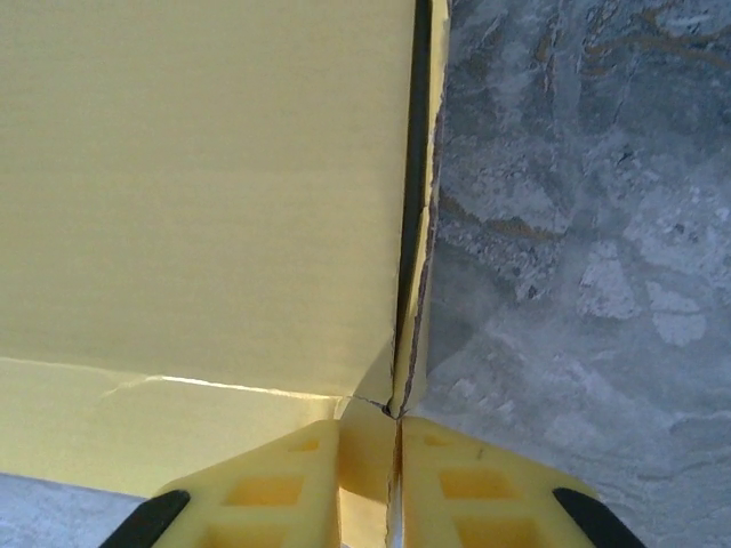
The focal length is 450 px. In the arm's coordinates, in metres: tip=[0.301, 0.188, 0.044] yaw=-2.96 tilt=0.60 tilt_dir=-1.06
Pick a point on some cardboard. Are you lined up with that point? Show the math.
Cardboard: pixel (203, 156)
Spot straight below the gripper: (372, 443)
Offset right in the picture ≈ -0.042 m
Offset up in the picture ≈ 0.068 m
Picture right, in the arm's axes = (cos(yaw), sin(yaw)) = (cos(-2.96), sin(-2.96)) = (-0.984, -0.181)
Picture up, in the arm's axes = (-sin(yaw), cos(yaw)) = (0.181, -0.984)
Move = offset right · picture right + offset up · picture up = -0.042 · (-0.984, -0.181) + 0.068 · (0.181, -0.984) = (0.054, -0.059) m
Goal = tip + move = (0.301, 0.188) + (0.054, -0.059) = (0.355, 0.129) m
Length of the move = √(0.054² + (-0.059)²) = 0.080 m
Lined up (within 0.02 m)? 0.080 ≥ 0.02, so no
